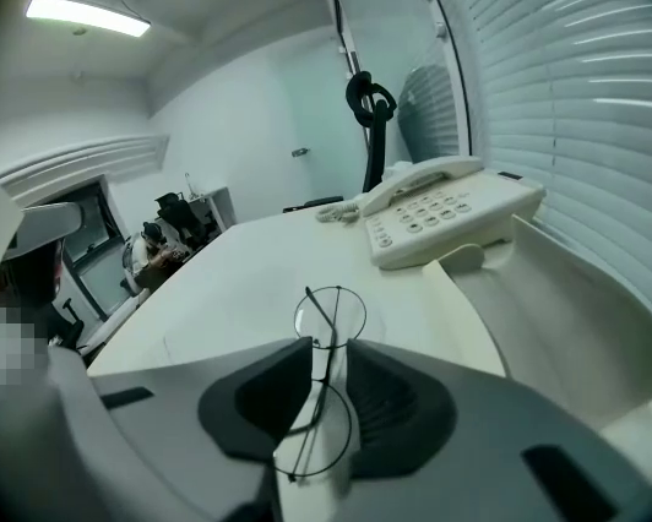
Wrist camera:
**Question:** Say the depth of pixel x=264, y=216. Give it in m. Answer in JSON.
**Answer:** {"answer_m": 2.59}

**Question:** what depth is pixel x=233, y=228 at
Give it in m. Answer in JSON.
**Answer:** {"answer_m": 0.53}

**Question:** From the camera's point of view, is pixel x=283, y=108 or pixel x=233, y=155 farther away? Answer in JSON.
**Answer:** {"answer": "pixel x=233, y=155"}

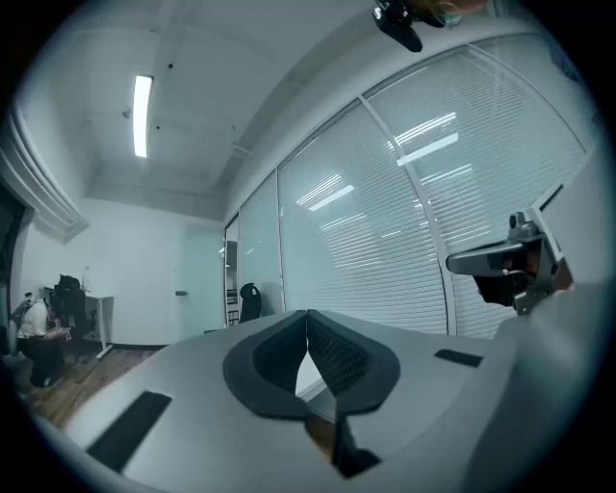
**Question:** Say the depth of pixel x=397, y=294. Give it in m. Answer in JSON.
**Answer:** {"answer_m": 0.64}

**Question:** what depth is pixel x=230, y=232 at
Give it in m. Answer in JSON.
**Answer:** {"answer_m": 2.90}

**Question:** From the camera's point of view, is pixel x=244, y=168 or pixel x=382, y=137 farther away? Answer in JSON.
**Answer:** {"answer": "pixel x=244, y=168"}

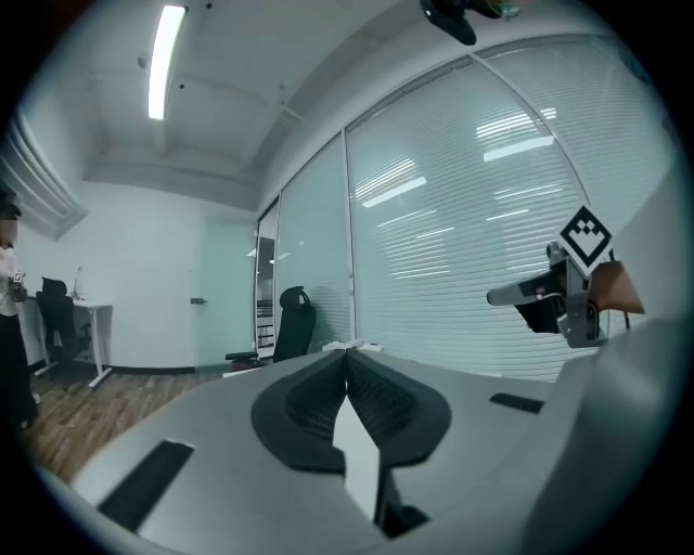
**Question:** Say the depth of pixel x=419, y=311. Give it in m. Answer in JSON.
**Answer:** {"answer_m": 0.67}

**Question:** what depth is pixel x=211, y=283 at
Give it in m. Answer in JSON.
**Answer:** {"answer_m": 1.86}

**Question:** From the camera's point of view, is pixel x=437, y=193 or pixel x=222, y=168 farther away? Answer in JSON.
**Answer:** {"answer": "pixel x=222, y=168"}

